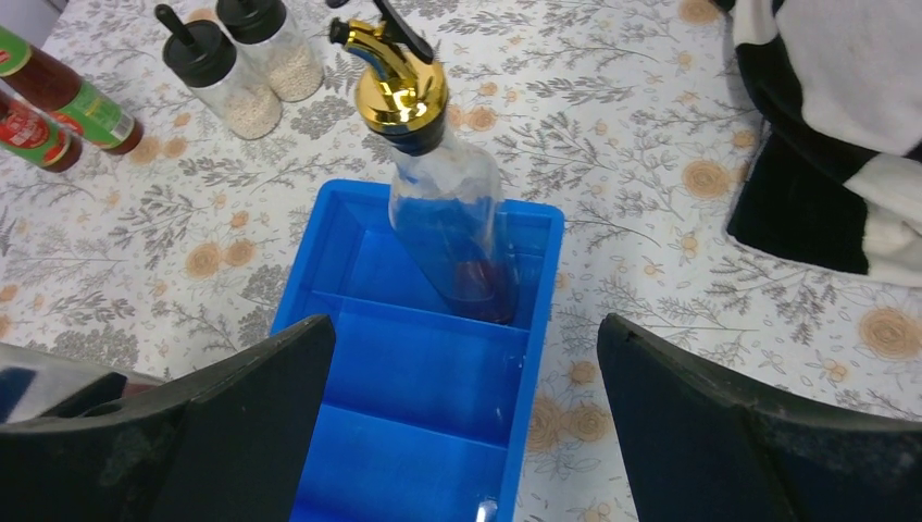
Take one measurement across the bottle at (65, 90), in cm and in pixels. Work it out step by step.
Physical size ≈ 5.0 cm
Edges: (49, 114), (76, 74)
Size in the image = sqrt((76 - 49)^2 + (114 - 74)^2) = 48 px
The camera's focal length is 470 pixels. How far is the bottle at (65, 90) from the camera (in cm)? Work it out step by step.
Depth = focal length * physical size / size in the image = 470 * 5.0 / 48 = 49.0 cm
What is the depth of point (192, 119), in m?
0.552
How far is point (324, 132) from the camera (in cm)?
51.3
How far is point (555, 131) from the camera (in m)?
0.466
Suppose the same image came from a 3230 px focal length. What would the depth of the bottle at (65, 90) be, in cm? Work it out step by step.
Depth = focal length * physical size / size in the image = 3230 * 5.0 / 48 = 336.5 cm
